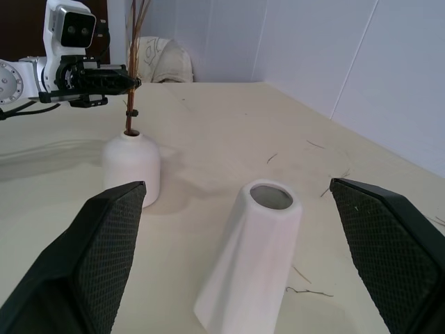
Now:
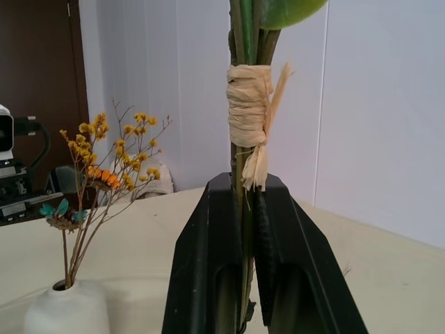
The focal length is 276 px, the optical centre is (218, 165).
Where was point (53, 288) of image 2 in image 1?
[125, 134]
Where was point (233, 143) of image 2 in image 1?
moved
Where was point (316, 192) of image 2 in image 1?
[337, 105]
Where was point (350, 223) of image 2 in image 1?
[360, 138]
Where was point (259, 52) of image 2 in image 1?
moved
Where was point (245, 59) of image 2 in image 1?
moved
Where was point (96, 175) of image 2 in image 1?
moved
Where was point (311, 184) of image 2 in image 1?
[334, 96]
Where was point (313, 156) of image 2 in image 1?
[345, 68]
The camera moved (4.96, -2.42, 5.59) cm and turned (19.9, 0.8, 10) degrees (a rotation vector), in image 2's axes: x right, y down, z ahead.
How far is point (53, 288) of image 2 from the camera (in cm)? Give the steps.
Same point in image 1: (125, 134)
Lens distortion: small
Corrected for the turn = (125, 134) rotated by (-19.9, -0.8, -10) degrees = (122, 249)
Parallax in x = 122 − 53 = 69 px
Pixels from centre = 122 − 218 = -96 px
Depth = (focal length × move right − pixels from centre × move ahead) / parallax = (276 × 4.96 − (-96) × 5.59) / 69 = (1368.96 − (-536.64)) / 69 = 1905.6 / 69 = 27.6 cm
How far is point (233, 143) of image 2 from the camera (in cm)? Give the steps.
Same point in image 1: it moved, so can't triangulate
Depth ≈ 7.9 cm
